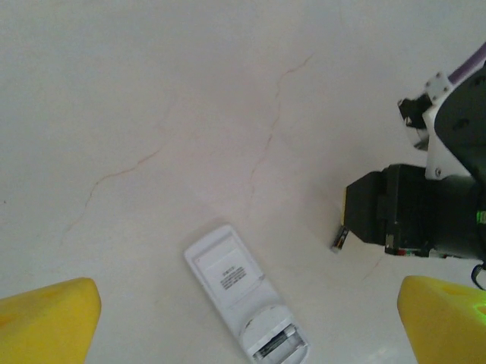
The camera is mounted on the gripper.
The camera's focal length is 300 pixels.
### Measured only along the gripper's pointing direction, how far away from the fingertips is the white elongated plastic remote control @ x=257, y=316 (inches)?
about 4.6 in

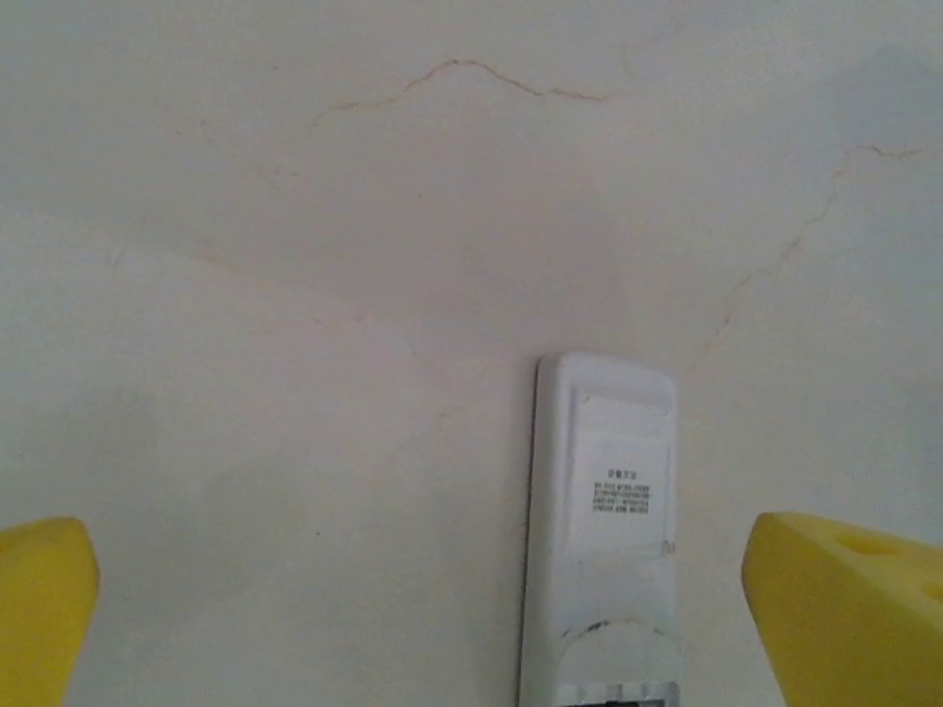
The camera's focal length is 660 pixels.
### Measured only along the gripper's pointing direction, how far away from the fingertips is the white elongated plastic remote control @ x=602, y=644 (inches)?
about 2.8 in

